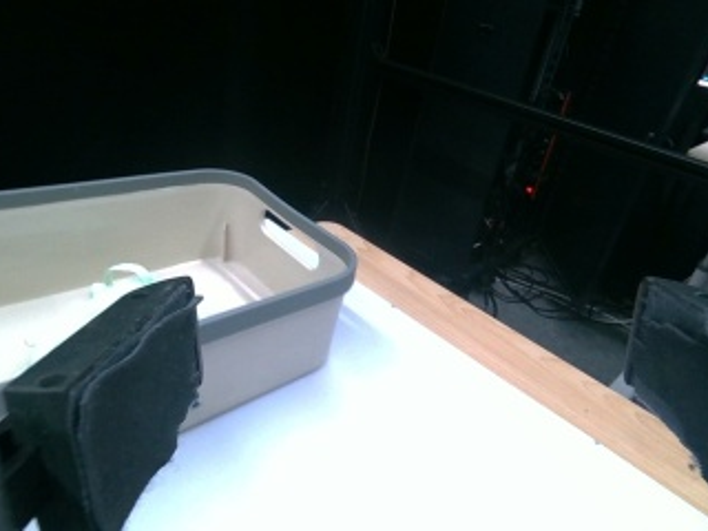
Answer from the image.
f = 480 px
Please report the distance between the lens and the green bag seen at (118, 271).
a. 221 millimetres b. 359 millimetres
b
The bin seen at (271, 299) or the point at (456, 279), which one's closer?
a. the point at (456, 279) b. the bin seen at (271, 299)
b
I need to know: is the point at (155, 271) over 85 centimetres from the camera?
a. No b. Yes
a
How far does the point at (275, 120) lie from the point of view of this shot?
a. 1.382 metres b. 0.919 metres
a
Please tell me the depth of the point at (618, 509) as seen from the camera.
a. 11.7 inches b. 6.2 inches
a
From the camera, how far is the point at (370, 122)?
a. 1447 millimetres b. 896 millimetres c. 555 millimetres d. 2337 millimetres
a
